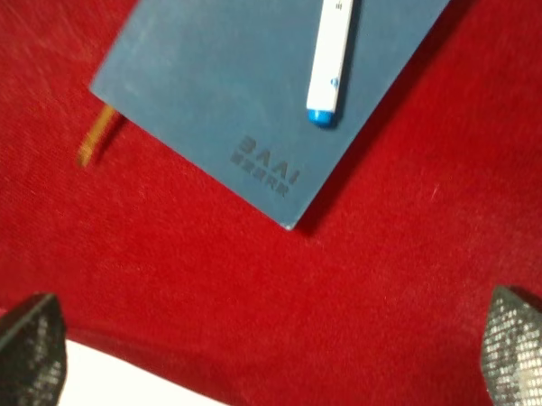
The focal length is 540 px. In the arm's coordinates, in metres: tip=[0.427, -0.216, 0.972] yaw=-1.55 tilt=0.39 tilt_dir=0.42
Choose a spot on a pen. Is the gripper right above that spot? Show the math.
Pen: at (326, 87)
Where the gripper would land: (314, 228)
Offset right in the image ~ 0.008 m
Offset up in the image ~ 0.084 m
Image right, in the arm's axes = (cos(yaw), sin(yaw)) = (cos(-1.55), sin(-1.55)) = (0.021, -1.000)
Image up, in the arm's axes = (-sin(yaw), cos(yaw)) = (1.000, 0.021)
Move = offset right * image right + offset up * image up = 0.008 * (0.021, -1.000) + 0.084 * (1.000, 0.021) = (0.084, -0.006) m
Goal = tip + move = (0.427, -0.216) + (0.084, -0.006) = (0.511, -0.222) m
Length of the move = sqrt(0.084**2 + (-0.006)**2) = 0.084 m
Lined up (within 0.02 m)? 0.084 >= 0.02, so no
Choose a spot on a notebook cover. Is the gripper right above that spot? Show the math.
Notebook cover: at (206, 67)
Where the gripper would land: (314, 228)
Offset right in the image ~ -0.065 m
Offset up in the image ~ 0.100 m
Image right, in the arm's axes = (cos(yaw), sin(yaw)) = (cos(-1.55), sin(-1.55)) = (0.021, -1.000)
Image up, in the arm's axes = (-sin(yaw), cos(yaw)) = (1.000, 0.021)
Move = offset right * image right + offset up * image up = -0.065 * (0.021, -1.000) + 0.100 * (1.000, 0.021) = (0.099, 0.067) m
Goal = tip + move = (0.427, -0.216) + (0.099, 0.067) = (0.526, -0.149) m
Length of the move = sqrt(0.099**2 + 0.067**2) = 0.120 m
Lined up (within 0.02 m)? 0.120 >= 0.02, so no
